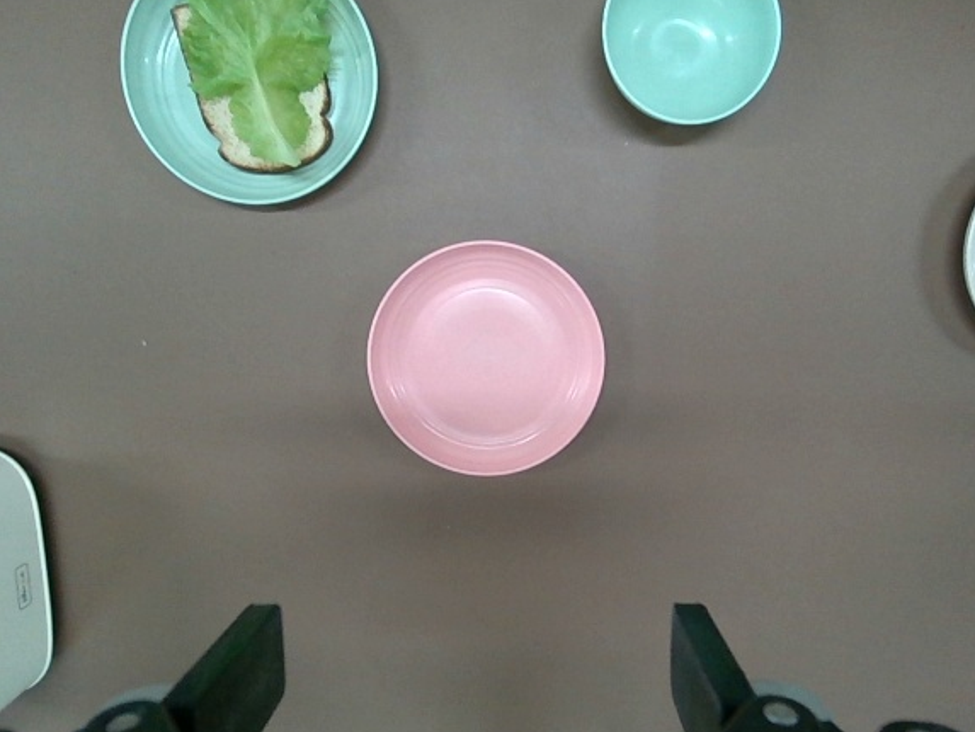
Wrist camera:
As the camera sees it, how much left or right, up or down, and forward or back does the pale green bowl at (x=691, y=21) need to travel to get to the pink plate at (x=487, y=358)?
[A] 16.6 centimeters right, 26.9 centimeters up and 5.2 centimeters forward
[B] 16.6 centimeters left, 26.9 centimeters down and 5.2 centimeters forward
[C] 16.6 centimeters right, 26.9 centimeters down and 5.2 centimeters forward
[D] 16.6 centimeters left, 26.9 centimeters up and 5.2 centimeters forward
[B]

Quick check: is the pink plate at (x=487, y=358) narrow enough for fingers that open to 13 centimeters?
[A] No
[B] Yes
[A]

